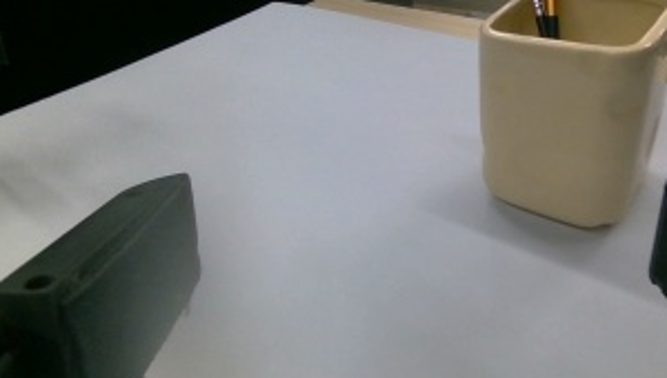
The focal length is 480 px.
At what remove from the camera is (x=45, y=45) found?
0.87 m

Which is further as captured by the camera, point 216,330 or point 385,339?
point 216,330

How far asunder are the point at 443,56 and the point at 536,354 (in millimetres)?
326

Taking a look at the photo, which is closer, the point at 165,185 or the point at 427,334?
the point at 165,185

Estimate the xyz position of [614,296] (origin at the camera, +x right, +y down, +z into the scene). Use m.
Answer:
(0.136, 0.052, 0.223)

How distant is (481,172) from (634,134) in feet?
0.36

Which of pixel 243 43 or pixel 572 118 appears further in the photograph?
pixel 243 43

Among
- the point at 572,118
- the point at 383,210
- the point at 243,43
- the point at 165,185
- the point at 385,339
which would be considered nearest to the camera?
the point at 165,185

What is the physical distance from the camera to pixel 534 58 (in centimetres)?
21.1

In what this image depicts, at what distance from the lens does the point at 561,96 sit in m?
0.21

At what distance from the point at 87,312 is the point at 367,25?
548 millimetres

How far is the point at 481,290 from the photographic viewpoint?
0.801 feet

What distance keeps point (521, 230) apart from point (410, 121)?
0.15 m

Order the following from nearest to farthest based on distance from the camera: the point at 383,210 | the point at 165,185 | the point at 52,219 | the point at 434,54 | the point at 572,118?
the point at 165,185, the point at 572,118, the point at 383,210, the point at 52,219, the point at 434,54

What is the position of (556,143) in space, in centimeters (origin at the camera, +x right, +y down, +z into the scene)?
(11.0, -2.2, 22.7)

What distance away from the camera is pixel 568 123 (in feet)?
0.71

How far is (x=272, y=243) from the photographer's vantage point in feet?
1.00

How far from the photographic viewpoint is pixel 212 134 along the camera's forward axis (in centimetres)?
43.0

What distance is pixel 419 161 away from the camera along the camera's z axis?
33.9cm

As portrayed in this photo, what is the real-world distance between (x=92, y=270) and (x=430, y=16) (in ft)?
2.02

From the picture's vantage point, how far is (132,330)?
0.07 m

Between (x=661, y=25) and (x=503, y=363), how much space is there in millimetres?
166

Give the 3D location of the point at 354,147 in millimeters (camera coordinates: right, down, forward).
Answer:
(17, -32, 369)
